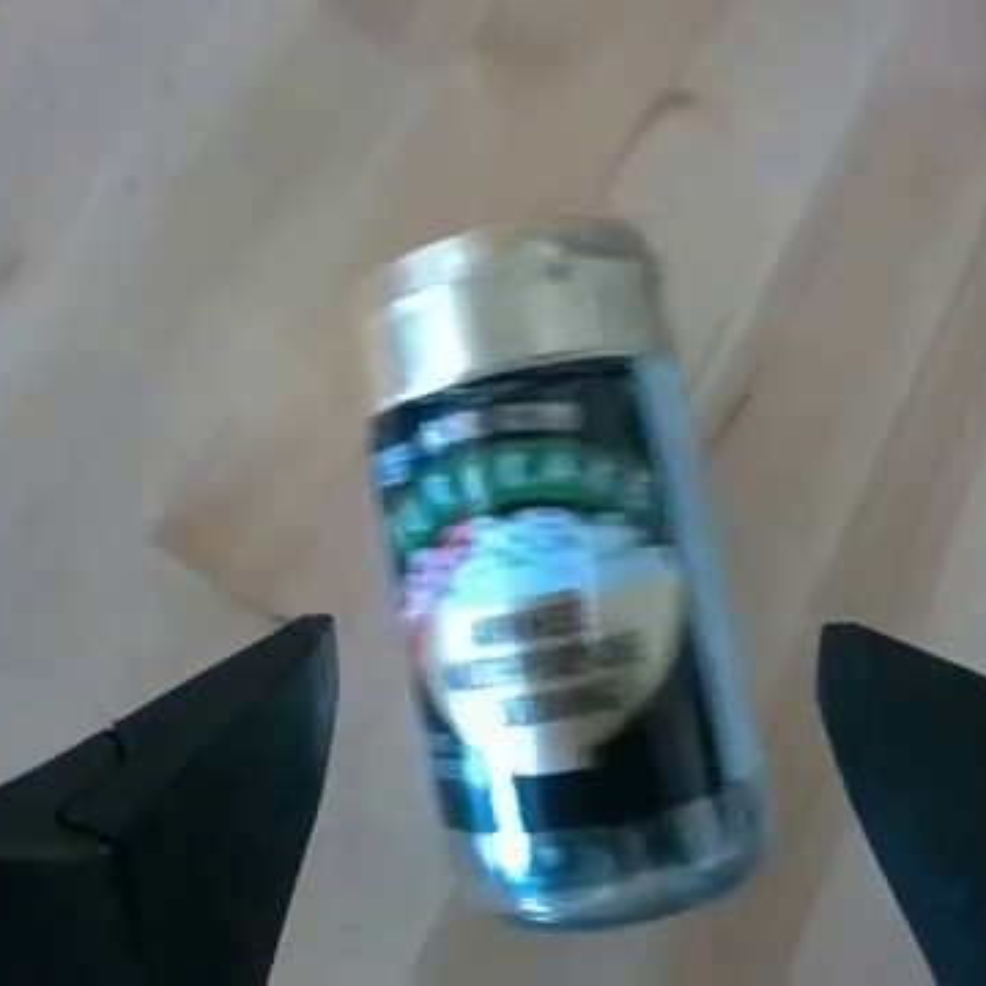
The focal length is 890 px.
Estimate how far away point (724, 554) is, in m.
0.204
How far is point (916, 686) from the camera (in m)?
0.086
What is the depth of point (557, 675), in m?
0.135
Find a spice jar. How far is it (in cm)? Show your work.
Position in the image: (546, 560)
Opposite edges: (485, 231), (631, 922)
Apparent span = √((631 - 485)² + (922 - 231)²) = 706 px
Actual span ≈ 11.0 cm
Distance from the camera = focal length × actual span / apparent span = 890 × 11.0 / 706 = 13.9 cm
